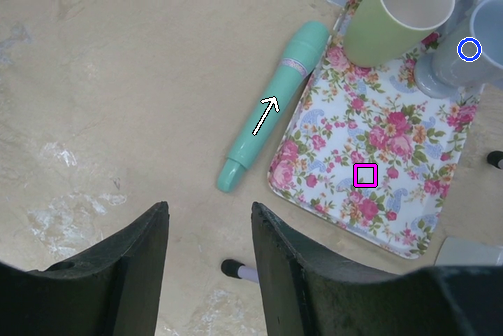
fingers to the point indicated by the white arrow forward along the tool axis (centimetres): 23
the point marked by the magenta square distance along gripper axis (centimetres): 18
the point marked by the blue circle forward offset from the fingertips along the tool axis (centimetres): 23
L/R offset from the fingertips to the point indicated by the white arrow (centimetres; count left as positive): -8
